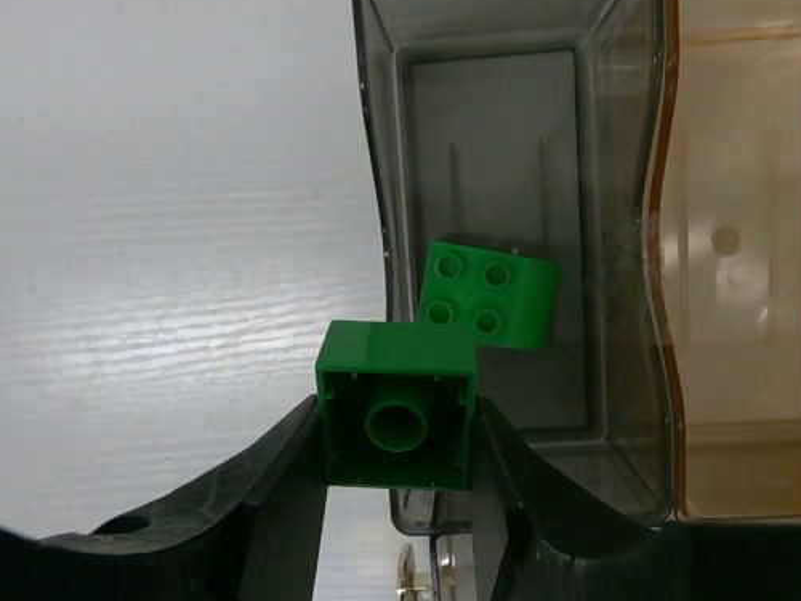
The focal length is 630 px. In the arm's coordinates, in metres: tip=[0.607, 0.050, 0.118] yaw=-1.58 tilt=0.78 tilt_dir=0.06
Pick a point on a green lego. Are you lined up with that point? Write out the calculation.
Green lego: pixel (396, 404)
Spot straight below the gripper: (398, 411)
Offset right in the picture ~ 0.003 m
Offset up in the picture ~ 0.006 m
Picture right, in the arm's axes = (cos(yaw), sin(yaw)) = (cos(-1.58), sin(-1.58)) = (-0.009, -1.000)
Picture up, in the arm's axes = (-sin(yaw), cos(yaw)) = (1.000, -0.009)
Move = offset right * picture right + offset up * picture up = 0.003 * (-0.009, -1.000) + 0.006 * (1.000, -0.009) = (0.006, -0.003) m
Goal = tip + move = (0.607, 0.050) + (0.006, -0.003) = (0.613, 0.047) m
Length of the move = sqrt(0.006**2 + (-0.003)**2) = 0.007 m
Lined up (within 0.02 m)? 0.007 < 0.02, so yes
